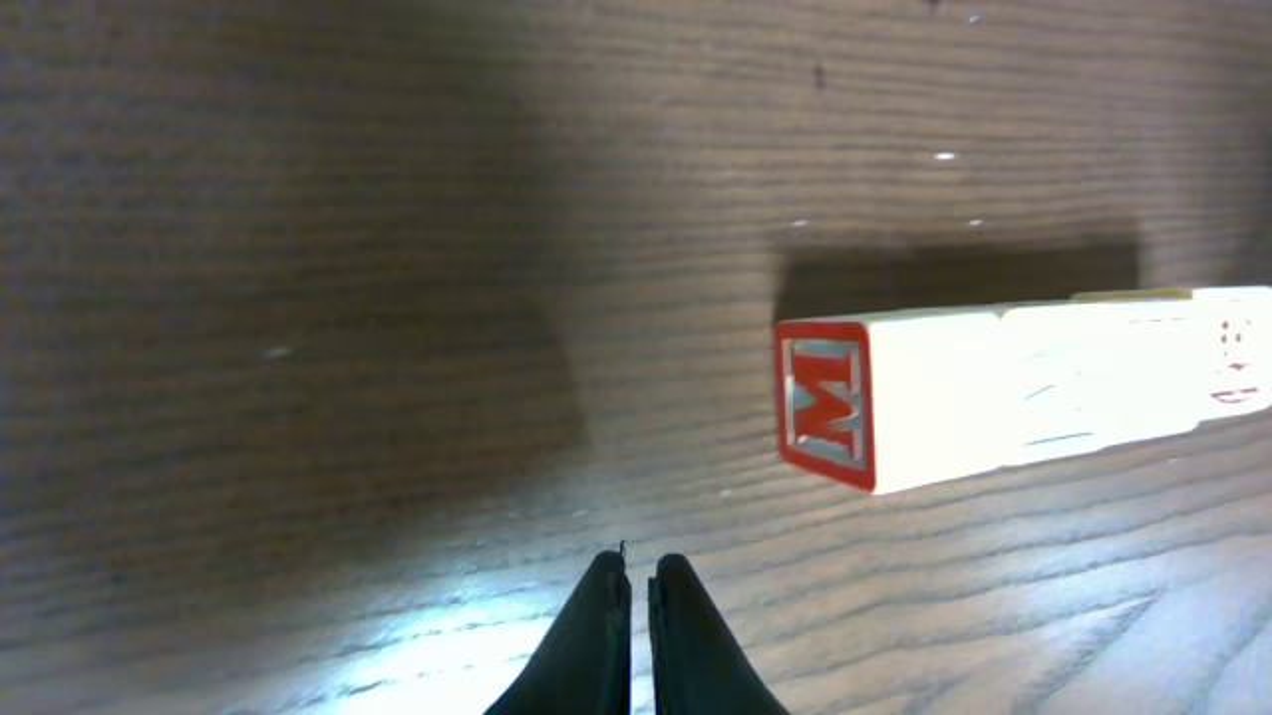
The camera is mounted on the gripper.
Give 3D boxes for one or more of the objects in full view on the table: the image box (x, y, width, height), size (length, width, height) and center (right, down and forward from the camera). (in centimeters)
1. white letter block: [775, 308, 231, 185]; [3.0, 3.0, 3.0]; [4.6, 0.6, 12.5] cm

